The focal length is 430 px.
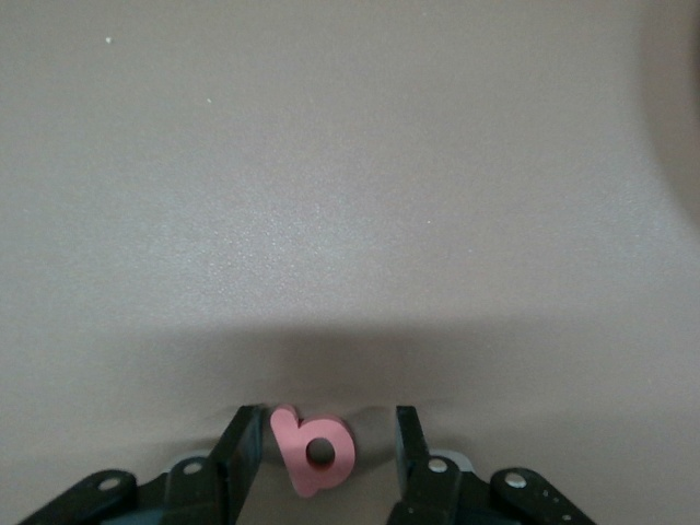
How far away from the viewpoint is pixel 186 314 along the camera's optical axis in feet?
0.521

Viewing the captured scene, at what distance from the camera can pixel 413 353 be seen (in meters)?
0.166

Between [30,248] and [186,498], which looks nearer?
[186,498]

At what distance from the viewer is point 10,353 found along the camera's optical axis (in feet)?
0.499

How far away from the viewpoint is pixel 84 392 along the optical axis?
0.504 ft

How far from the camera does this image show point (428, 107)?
174mm

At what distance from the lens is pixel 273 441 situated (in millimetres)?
158

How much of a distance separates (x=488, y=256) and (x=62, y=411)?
0.171 m

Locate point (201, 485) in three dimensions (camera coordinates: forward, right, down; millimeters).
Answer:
(107, -39, 55)

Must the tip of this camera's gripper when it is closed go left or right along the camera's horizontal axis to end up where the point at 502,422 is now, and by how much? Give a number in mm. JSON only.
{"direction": "right", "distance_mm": 70}

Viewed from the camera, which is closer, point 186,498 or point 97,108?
point 186,498

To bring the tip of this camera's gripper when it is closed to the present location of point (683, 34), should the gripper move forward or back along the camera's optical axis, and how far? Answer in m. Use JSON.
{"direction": "forward", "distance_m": 0.023}

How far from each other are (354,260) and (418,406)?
0.062 meters

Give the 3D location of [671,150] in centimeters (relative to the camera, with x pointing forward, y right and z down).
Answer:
(18.3, 13.8, -5.1)

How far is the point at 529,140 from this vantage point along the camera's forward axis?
17.7 cm

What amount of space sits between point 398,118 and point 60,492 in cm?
18.9

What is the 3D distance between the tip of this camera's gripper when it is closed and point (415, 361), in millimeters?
43

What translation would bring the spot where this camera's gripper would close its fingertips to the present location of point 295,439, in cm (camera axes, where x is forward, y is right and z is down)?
(-1.1, -1.0, 0.0)

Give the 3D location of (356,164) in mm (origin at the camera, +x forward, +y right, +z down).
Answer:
(169, 1, -41)

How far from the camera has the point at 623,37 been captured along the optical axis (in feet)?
0.605

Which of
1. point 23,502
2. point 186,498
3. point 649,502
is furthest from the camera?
point 649,502

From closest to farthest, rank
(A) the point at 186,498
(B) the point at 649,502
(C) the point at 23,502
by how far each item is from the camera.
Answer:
(A) the point at 186,498
(C) the point at 23,502
(B) the point at 649,502

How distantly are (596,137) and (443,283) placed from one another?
0.305ft

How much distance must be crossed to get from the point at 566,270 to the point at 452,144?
7.0 centimetres

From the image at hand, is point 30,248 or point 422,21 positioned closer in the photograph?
point 30,248

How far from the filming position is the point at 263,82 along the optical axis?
16.8cm

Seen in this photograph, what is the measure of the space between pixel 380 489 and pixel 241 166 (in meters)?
0.135
